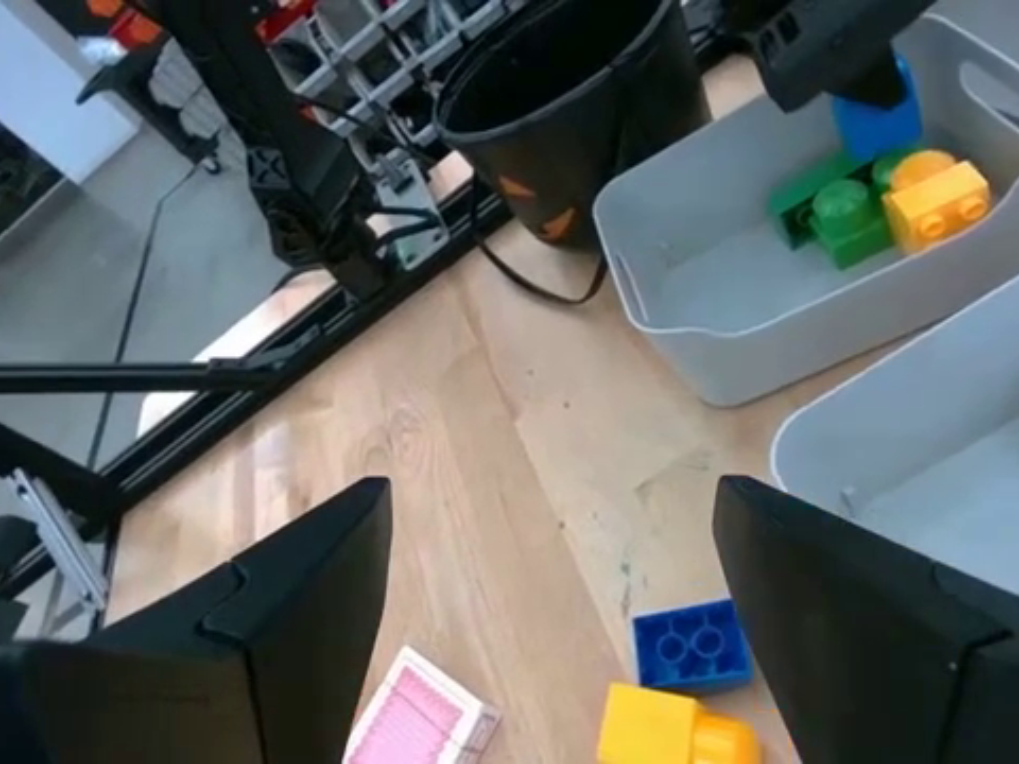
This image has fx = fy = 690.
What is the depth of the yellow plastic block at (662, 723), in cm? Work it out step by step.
Real span ≈ 5.4 cm
Endpoints: (603, 723), (741, 723)
Span in pixels = 741 − 603 = 138 px
Depth = focal length × real span ÷ span in pixels = 690 × 5.4 ÷ 138 = 27.0 cm
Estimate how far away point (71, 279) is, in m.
4.385
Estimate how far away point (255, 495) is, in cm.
58.3
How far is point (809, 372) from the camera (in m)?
0.350
